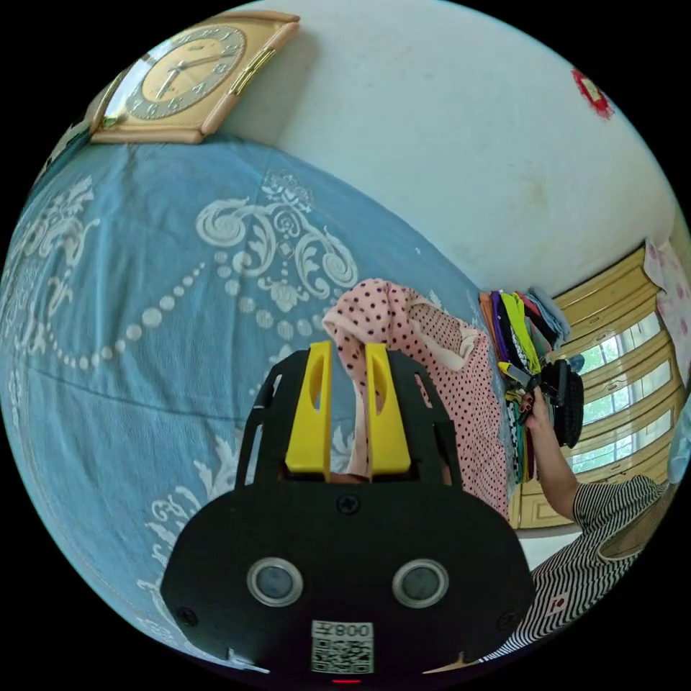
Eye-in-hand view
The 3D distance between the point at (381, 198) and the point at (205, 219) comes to sixty-three centimetres.
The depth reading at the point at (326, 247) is thirty-six centimetres.
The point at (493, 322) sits ninety-three centimetres from the camera.
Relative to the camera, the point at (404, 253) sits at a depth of fifty-seven centimetres.
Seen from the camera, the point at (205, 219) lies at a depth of twenty-three centimetres.
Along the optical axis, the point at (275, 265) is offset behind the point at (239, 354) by seven centimetres.
